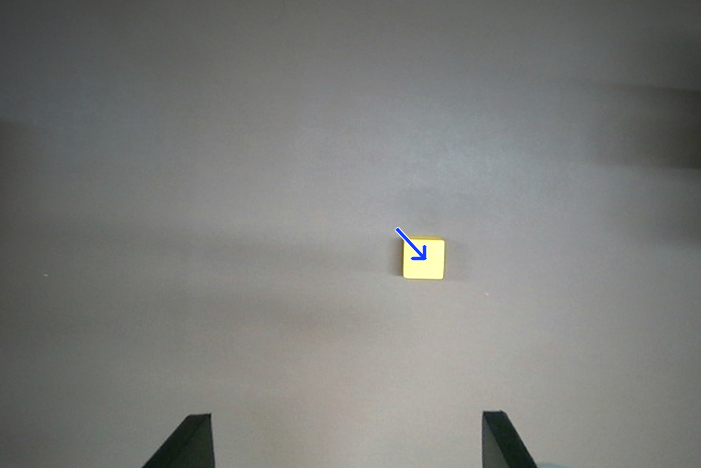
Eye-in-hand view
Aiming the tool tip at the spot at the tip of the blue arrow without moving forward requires 73 mm to the right and 6 mm up.
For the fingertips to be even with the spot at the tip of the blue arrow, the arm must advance 418 mm.
